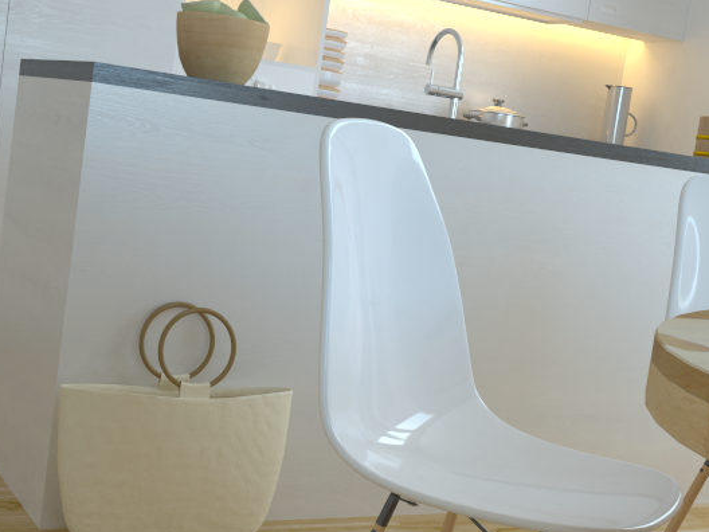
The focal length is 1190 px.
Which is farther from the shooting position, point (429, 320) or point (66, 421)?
point (66, 421)

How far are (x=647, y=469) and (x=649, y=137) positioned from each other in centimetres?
441

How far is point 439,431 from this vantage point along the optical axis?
171 centimetres

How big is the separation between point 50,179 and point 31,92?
11.9 inches

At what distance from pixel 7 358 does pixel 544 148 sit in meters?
1.36

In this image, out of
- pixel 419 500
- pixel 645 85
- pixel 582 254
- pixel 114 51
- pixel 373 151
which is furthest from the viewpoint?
pixel 645 85

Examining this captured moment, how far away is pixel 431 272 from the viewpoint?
1.75 metres

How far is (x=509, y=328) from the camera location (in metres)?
2.92

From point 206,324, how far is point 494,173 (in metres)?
0.79

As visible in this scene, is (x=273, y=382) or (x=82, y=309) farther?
(x=273, y=382)

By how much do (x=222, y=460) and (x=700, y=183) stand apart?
1087 mm

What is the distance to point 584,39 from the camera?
5.88 m

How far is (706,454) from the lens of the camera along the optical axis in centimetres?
95

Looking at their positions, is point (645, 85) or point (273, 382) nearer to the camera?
point (273, 382)

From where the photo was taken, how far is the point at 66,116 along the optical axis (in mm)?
2460

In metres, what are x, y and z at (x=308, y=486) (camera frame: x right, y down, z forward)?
(-0.11, 0.50, 2.71)

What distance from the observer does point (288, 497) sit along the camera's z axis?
269 centimetres

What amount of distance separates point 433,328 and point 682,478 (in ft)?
5.92

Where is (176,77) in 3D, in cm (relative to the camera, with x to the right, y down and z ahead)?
(-36, -38, 240)

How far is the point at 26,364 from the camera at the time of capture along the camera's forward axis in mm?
2595

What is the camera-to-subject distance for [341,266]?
5.03ft

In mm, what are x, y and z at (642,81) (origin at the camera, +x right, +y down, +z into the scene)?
(1432, -918, 5908)

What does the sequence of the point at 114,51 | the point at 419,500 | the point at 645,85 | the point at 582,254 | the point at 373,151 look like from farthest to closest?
the point at 645,85 → the point at 114,51 → the point at 582,254 → the point at 373,151 → the point at 419,500
